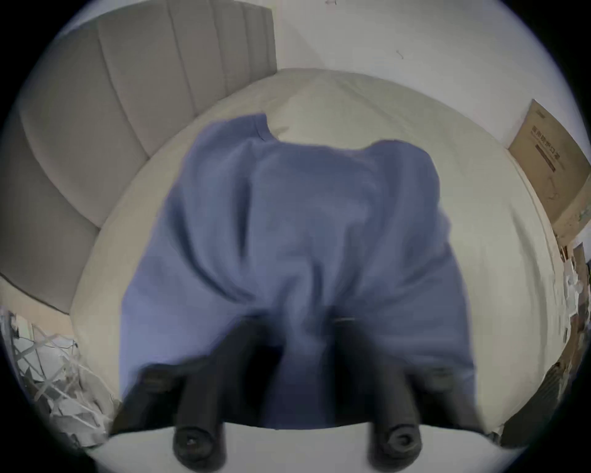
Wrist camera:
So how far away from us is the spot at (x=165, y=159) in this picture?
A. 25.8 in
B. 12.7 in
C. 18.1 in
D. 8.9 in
D.
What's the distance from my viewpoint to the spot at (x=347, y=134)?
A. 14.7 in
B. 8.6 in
B.
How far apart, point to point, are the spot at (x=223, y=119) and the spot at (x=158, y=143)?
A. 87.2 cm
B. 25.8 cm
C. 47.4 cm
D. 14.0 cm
D.
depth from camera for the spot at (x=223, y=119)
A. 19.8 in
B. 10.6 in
B.
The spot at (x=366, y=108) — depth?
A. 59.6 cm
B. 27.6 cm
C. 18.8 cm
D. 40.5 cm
B.
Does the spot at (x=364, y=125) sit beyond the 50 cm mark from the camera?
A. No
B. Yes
A.
